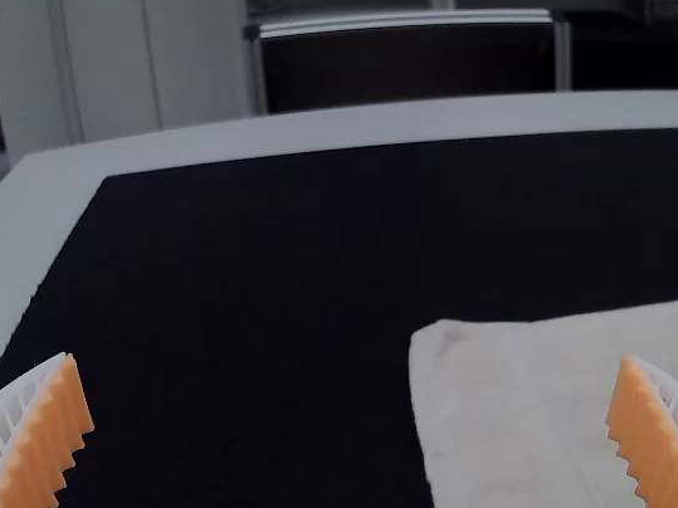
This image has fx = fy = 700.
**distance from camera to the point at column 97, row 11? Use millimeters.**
Depth: 3260 millimeters.

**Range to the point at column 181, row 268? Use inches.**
It's 24.0 inches away.

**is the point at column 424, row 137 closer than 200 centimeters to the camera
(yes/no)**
Yes.

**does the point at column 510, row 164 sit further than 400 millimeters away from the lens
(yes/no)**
Yes.

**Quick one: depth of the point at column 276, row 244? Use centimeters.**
Its depth is about 63.6 centimeters.

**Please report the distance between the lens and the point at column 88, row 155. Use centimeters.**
Close to 102.1 centimeters.

